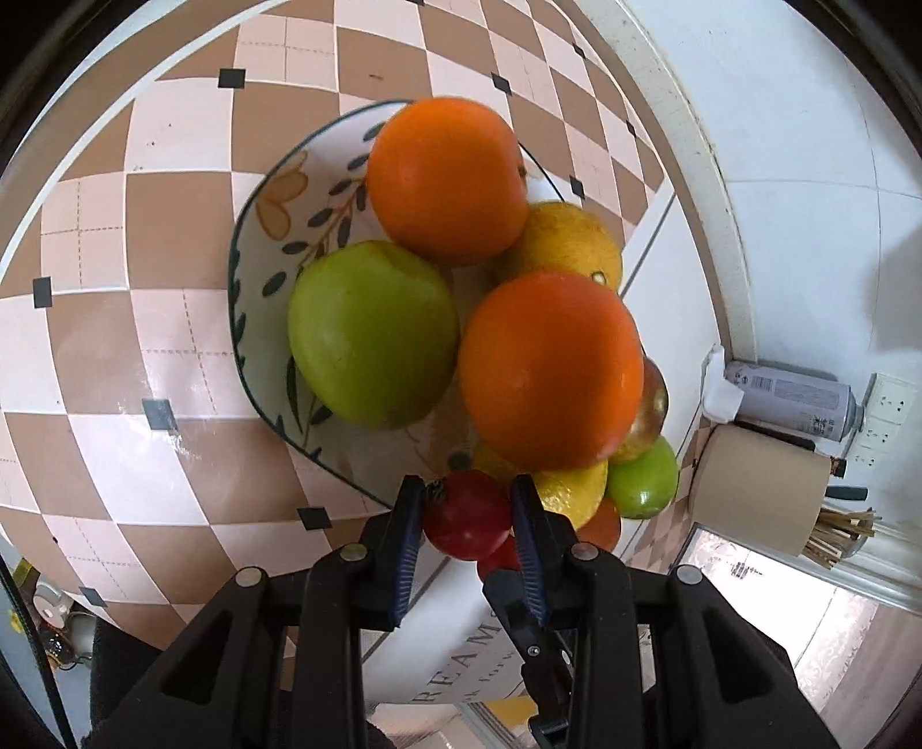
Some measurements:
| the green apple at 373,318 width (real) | 4.8 cm |
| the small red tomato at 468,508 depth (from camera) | 10.8 cm |
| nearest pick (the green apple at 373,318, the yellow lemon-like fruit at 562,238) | the green apple |
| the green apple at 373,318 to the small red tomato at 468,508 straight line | 6.5 cm |
